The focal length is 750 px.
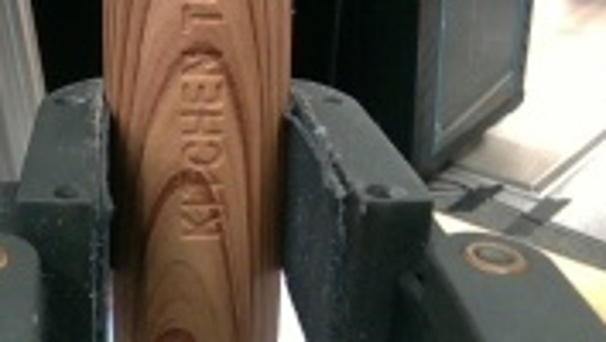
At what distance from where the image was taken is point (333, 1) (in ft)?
4.963

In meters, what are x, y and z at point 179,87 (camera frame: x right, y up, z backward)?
(-0.015, 0.010, -0.090)

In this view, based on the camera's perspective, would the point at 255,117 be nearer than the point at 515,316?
No

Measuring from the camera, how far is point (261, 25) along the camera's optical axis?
0.300 ft

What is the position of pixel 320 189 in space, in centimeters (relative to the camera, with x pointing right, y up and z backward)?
(0.2, -0.2, -8.6)

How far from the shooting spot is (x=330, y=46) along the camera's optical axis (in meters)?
1.562

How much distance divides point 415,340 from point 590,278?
46.4cm

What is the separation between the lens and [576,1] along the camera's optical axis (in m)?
3.200

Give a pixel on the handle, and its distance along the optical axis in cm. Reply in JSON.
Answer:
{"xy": [196, 56], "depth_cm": 8.9}

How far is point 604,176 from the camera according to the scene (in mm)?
1958

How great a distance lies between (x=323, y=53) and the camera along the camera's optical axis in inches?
62.03

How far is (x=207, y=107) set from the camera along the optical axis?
9.1 centimetres

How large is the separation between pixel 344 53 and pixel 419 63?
0.505ft

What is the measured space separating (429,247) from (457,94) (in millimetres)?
1935

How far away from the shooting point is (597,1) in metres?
3.184

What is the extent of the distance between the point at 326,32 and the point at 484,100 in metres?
0.747
